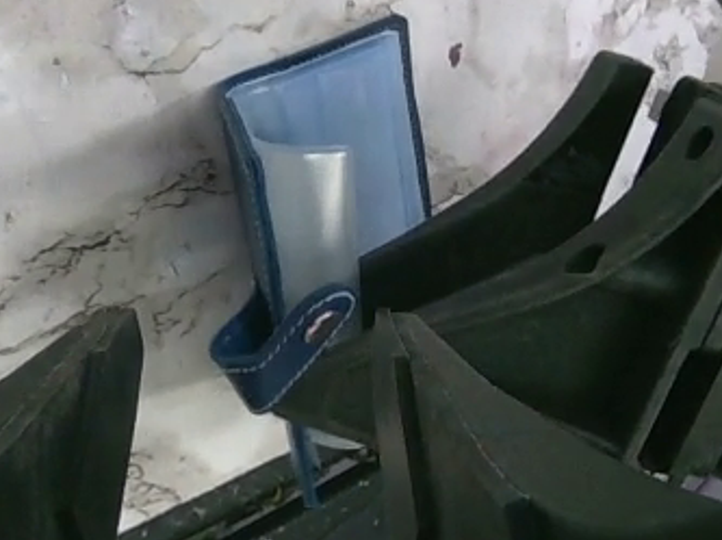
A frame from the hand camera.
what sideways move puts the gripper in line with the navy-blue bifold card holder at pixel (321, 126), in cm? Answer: Something like 1.6 centimetres to the right.
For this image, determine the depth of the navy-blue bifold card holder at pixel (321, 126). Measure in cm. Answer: The camera is 28.0 centimetres from the navy-blue bifold card holder at pixel (321, 126).
